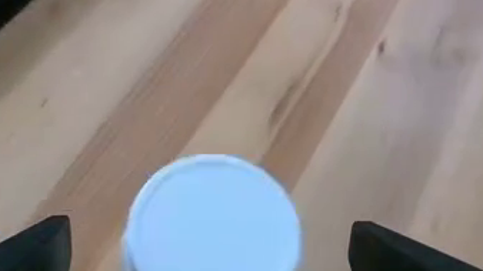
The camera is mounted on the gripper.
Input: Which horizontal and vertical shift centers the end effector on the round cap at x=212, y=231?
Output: Left: 0.1 inches and up: 0.4 inches
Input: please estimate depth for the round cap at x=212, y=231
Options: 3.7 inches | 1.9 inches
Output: 3.7 inches
